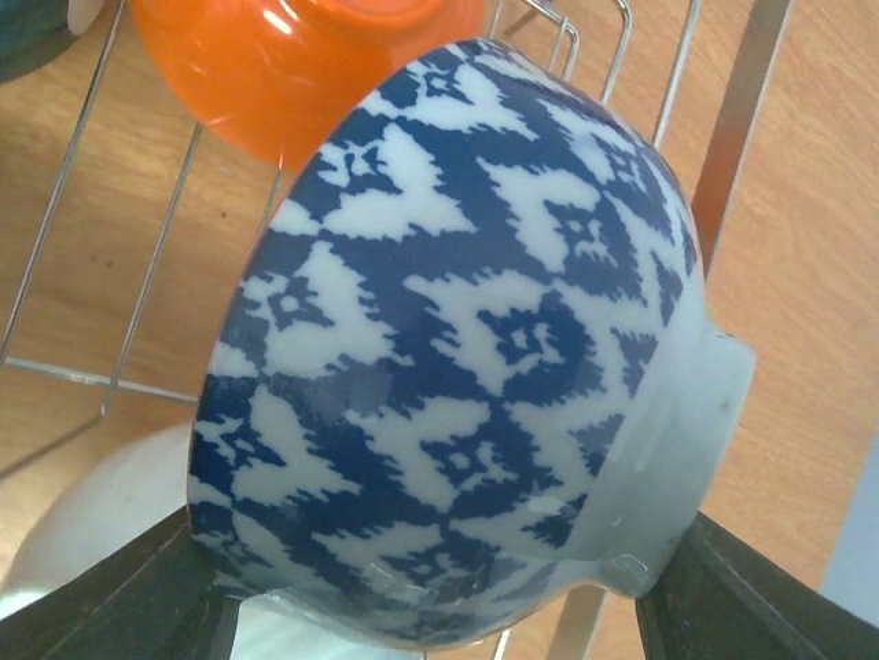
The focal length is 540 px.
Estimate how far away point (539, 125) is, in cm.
6.9
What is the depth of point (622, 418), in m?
0.067
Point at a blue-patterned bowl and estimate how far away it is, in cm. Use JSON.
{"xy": [453, 344], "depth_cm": 5.9}
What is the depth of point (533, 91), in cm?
7.4
